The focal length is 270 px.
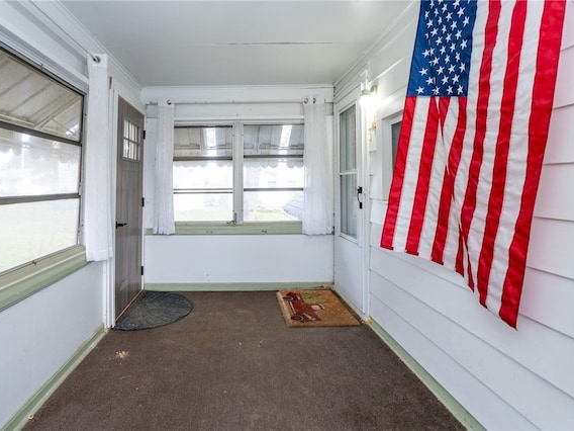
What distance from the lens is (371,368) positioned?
2010mm

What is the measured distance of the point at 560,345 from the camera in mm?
1122

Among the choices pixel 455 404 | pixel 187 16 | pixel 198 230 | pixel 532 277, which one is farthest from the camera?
pixel 198 230

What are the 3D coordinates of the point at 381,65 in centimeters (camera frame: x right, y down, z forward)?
(83, -133, 241)

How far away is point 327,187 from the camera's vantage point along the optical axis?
3.42 meters

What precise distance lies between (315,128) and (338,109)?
36 centimetres

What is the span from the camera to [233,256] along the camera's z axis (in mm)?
3513

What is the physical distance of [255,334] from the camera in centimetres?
244

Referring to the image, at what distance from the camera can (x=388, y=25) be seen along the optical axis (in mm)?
2244

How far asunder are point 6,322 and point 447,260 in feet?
8.15

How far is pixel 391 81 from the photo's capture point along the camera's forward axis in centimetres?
226

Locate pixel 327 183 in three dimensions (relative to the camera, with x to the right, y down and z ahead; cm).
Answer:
(51, -40, 341)

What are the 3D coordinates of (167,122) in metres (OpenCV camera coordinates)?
(-1.51, -1.16, 3.29)

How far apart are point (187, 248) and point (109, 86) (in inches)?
77.4

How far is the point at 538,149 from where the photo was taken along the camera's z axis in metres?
1.10

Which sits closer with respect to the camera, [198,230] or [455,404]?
[455,404]

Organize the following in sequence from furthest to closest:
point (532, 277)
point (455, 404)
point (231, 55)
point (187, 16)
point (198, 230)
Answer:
point (198, 230)
point (231, 55)
point (187, 16)
point (455, 404)
point (532, 277)

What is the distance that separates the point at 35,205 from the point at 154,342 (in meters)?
1.40

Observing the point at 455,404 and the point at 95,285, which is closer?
the point at 455,404

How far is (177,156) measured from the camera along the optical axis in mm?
3503

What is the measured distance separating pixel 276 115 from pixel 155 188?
182cm

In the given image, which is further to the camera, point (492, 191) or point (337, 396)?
point (337, 396)

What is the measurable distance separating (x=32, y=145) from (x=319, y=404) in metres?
2.50
